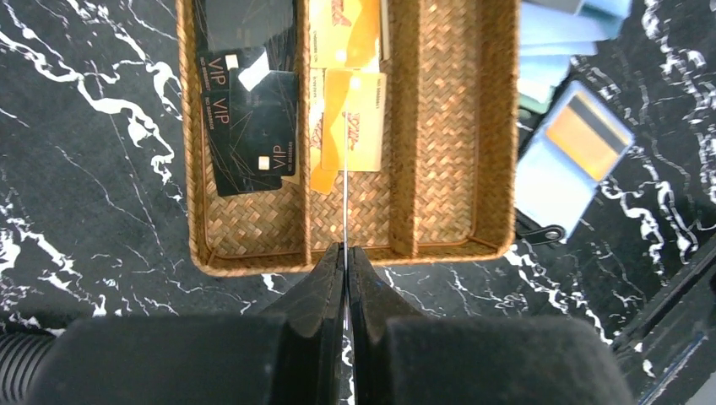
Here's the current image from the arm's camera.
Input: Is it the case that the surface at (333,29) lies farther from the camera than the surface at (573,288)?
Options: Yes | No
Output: No
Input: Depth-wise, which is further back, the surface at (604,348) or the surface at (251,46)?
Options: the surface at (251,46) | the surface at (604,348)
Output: the surface at (251,46)
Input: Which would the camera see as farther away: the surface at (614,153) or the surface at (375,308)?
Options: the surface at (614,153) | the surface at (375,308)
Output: the surface at (614,153)
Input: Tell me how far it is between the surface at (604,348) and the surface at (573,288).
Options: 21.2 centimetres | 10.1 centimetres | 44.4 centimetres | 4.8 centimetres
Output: 44.4 centimetres
